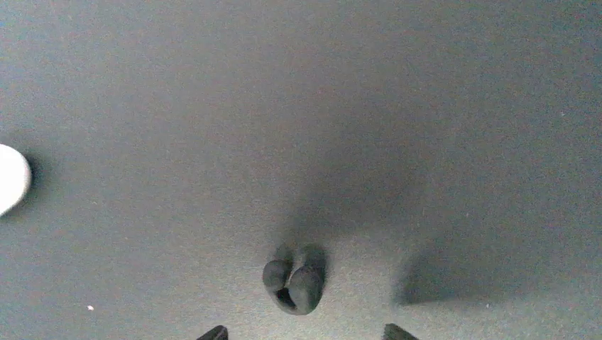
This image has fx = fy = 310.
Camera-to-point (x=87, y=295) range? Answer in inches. approx. 6.8 in
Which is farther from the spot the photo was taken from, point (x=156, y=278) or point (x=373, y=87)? point (x=156, y=278)
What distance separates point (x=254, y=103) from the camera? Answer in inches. approx. 5.7 in
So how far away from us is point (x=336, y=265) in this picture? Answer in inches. approx. 5.1 in
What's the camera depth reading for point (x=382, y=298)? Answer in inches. approx. 4.9 in
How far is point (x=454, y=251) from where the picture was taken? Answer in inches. approx. 4.6 in
